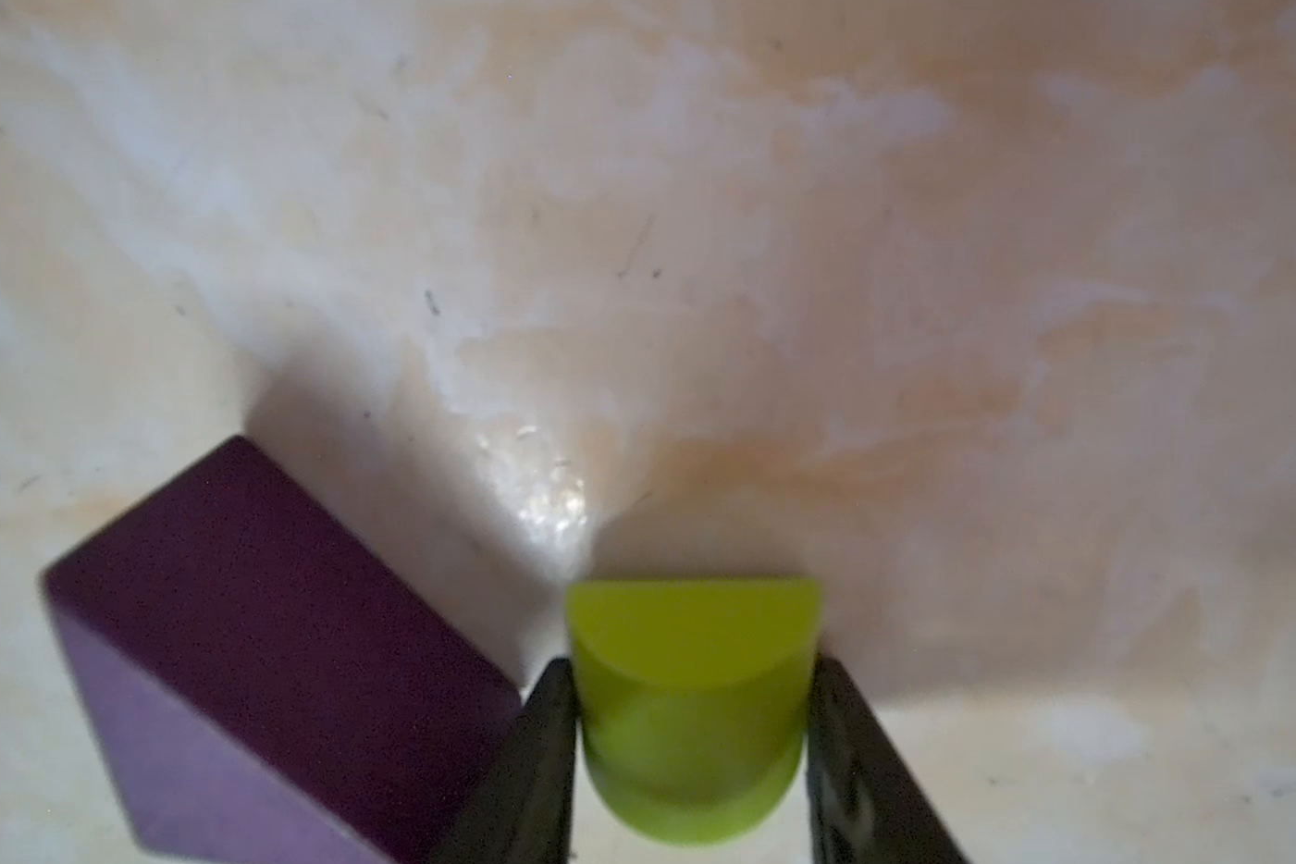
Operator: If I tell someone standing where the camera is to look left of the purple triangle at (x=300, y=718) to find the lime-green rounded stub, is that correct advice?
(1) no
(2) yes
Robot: (1) no
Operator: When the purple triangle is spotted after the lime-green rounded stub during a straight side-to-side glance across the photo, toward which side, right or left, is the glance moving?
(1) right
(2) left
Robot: (2) left
